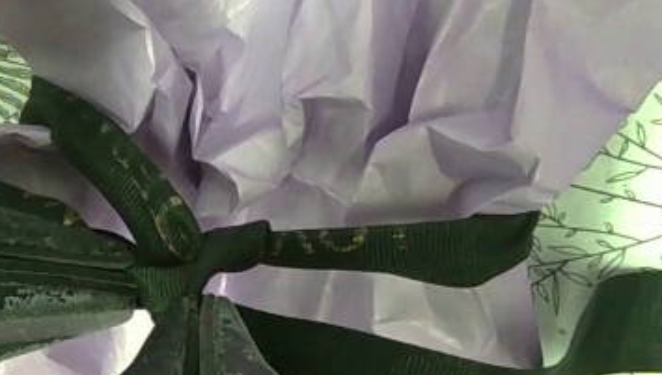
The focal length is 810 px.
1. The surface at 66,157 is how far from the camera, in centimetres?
I'd say 17.1 cm.
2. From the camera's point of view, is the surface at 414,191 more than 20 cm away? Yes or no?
no
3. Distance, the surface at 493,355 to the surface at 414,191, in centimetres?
Around 3.6 cm.
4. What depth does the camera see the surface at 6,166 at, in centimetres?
The depth is 17.5 cm.
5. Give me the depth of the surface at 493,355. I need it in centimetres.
The camera is 16.6 cm from the surface at 493,355.
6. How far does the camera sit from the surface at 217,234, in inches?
Close to 6.3 in.
